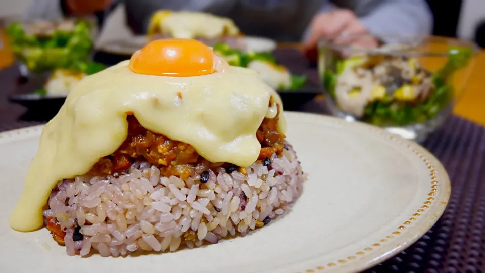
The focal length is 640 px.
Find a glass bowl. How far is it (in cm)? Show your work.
Location: (394, 80)
Endpoints: (320, 76), (465, 82)
Size in the image = sqrt((465 - 320)**2 + (82 - 76)**2) = 145 px
Real size ~ 11.7 cm
Distance from the camera = focal length * real size / size in the image = 640 * 11.7 / 145 = 51.6 cm
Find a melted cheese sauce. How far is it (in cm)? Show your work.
Location: (159, 111)
Endpoints: (34, 158), (271, 89)
Size in the image = sqrt((271 - 34)**2 + (158 - 89)**2) = 247 px
Real size ~ 13.3 cm
Distance from the camera = focal length * real size / size in the image = 640 * 13.3 / 247 = 34.5 cm
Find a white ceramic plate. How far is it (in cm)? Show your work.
Location: (143, 41)
Endpoints: (97, 47), (276, 44)
Size in the image = sqrt((276 - 97)**2 + (47 - 44)**2) = 179 px
Real size ~ 22.0 cm
Distance from the camera = focal length * real size / size in the image = 640 * 22.0 / 179 = 78.7 cm
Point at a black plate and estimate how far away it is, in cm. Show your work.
Location: (38, 105)
Endpoints: (8, 99), (60, 107)
Size in the image = sqrt((60 - 8)**2 + (107 - 99)**2) = 53 px
Real size ~ 4.5 cm
Distance from the camera = focal length * real size / size in the image = 640 * 4.5 / 53 = 54.3 cm
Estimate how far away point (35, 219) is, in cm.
35.1
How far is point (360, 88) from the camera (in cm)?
52.3
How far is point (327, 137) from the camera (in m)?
0.459
